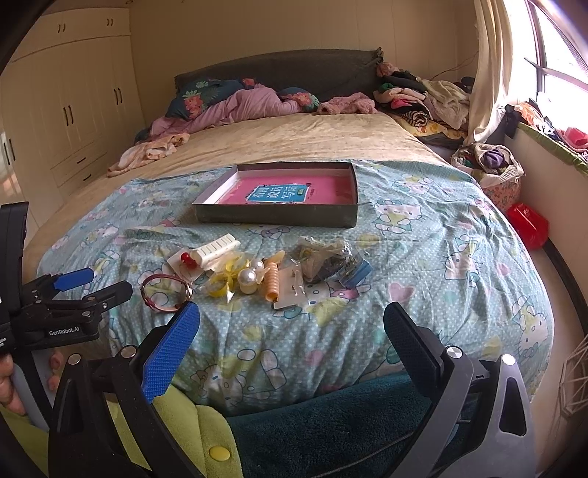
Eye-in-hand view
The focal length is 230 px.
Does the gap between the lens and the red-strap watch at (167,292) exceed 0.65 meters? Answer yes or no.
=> No.
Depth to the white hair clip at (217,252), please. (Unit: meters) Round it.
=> 0.30 meters.
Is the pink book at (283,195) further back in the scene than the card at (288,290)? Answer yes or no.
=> Yes.
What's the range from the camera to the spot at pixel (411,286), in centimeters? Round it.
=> 25 centimeters.
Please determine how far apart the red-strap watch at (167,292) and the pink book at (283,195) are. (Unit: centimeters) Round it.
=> 29 centimeters.
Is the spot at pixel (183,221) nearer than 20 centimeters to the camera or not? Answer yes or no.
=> No.
